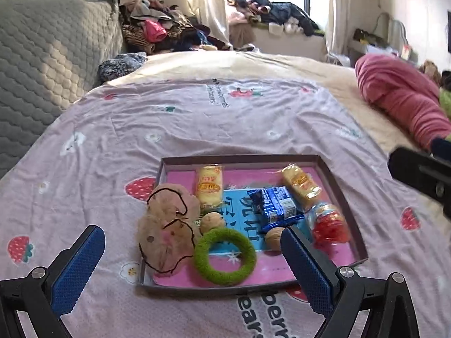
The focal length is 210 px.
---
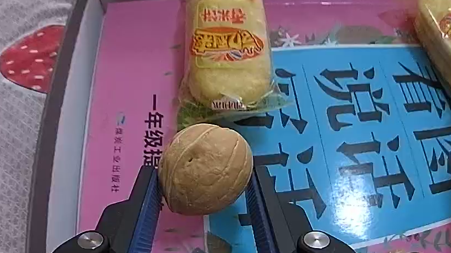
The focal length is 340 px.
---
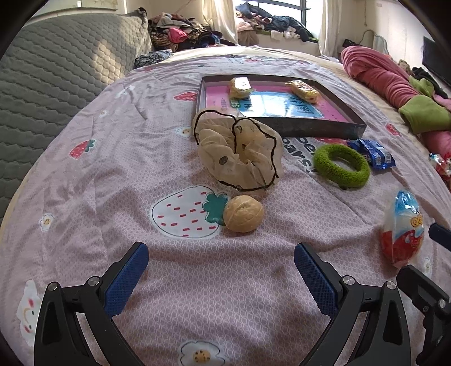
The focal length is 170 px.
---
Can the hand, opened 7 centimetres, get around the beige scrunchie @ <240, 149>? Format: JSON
{"answer": false}

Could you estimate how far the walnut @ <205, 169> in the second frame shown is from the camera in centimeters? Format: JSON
{"answer_cm": 10.5}

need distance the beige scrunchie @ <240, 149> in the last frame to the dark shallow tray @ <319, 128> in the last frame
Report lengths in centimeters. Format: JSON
{"answer_cm": 14.9}

